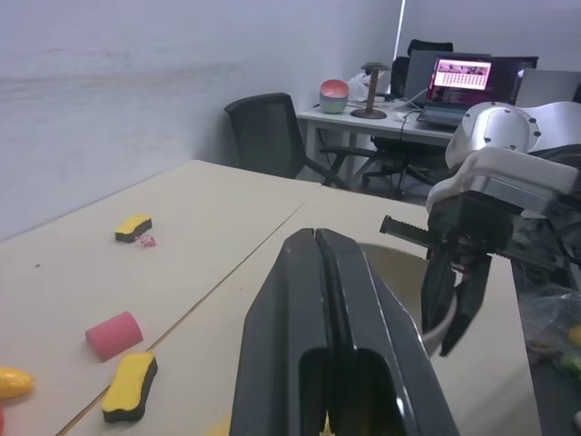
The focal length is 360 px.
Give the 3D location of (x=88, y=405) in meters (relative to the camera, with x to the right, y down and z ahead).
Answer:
(-0.195, 0.180, 0.342)

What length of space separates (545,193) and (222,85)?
0.942m

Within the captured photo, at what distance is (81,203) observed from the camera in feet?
2.361

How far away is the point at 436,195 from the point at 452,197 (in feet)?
0.102

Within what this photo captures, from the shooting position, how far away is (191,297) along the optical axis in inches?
19.38

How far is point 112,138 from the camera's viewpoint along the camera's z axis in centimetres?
75.9

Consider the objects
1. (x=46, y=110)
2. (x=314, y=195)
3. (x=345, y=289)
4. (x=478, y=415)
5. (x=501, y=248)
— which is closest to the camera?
(x=345, y=289)

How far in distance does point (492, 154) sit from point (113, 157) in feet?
2.485

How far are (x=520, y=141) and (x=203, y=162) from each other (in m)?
0.849

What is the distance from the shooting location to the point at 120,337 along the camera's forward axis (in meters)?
0.402

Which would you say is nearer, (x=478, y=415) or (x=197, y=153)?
(x=478, y=415)

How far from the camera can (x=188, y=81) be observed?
35.40 inches

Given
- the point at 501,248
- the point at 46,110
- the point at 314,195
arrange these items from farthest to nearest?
the point at 314,195, the point at 46,110, the point at 501,248

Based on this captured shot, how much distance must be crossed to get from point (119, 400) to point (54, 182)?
49.8cm

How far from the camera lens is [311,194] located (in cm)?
84.0

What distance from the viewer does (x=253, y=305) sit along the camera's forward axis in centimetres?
7.3

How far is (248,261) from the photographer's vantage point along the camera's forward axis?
22.75 inches

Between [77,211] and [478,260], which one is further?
[77,211]

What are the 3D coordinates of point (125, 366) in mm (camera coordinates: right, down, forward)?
(-171, 153, 368)

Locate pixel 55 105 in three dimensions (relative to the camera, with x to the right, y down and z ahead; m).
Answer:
(-0.430, -0.208, 0.648)

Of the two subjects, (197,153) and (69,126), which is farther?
(197,153)

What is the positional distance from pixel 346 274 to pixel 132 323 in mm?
412

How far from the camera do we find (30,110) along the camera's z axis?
2.005 feet
